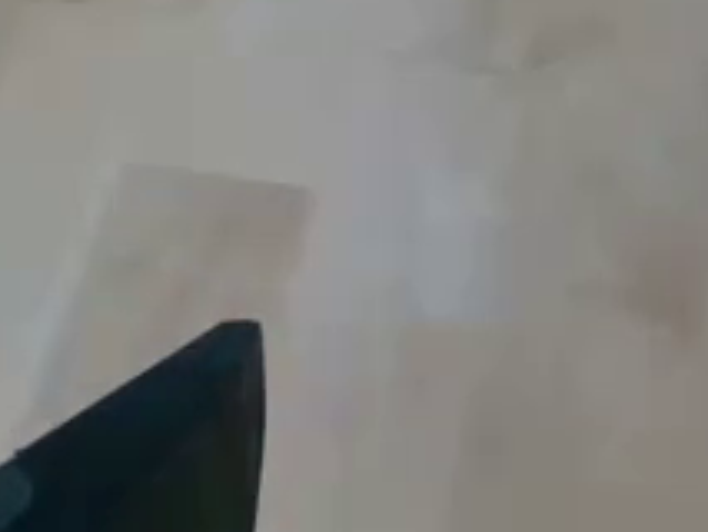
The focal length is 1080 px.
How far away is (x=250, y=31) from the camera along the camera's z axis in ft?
0.969

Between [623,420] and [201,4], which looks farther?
[201,4]

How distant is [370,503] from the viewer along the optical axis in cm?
22.4

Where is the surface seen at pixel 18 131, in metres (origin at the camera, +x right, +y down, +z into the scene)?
(-0.087, -0.035, 0.283)

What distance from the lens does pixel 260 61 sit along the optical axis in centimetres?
28.9

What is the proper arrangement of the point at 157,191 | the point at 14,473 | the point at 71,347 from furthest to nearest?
1. the point at 157,191
2. the point at 71,347
3. the point at 14,473

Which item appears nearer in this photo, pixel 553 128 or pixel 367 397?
pixel 367 397

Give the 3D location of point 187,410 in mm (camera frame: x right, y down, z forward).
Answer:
(-13, 11, 86)

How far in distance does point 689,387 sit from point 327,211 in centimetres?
9.4

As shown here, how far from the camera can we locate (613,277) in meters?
0.246

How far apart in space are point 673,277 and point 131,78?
15.0 centimetres

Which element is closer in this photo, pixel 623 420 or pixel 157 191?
pixel 623 420

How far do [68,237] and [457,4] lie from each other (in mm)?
121

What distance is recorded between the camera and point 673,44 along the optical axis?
280 millimetres

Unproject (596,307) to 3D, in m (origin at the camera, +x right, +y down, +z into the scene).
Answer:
(0.055, 0.009, 0.242)

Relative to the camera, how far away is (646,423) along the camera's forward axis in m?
0.227

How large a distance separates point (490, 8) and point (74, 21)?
0.116 m

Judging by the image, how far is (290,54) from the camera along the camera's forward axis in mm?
290

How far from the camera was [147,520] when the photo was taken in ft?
0.247

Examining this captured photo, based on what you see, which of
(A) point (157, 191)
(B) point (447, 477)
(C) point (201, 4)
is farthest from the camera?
(C) point (201, 4)

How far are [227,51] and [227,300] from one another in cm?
7.7

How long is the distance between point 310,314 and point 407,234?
0.030 meters

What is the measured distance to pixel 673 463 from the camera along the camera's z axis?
0.223 meters
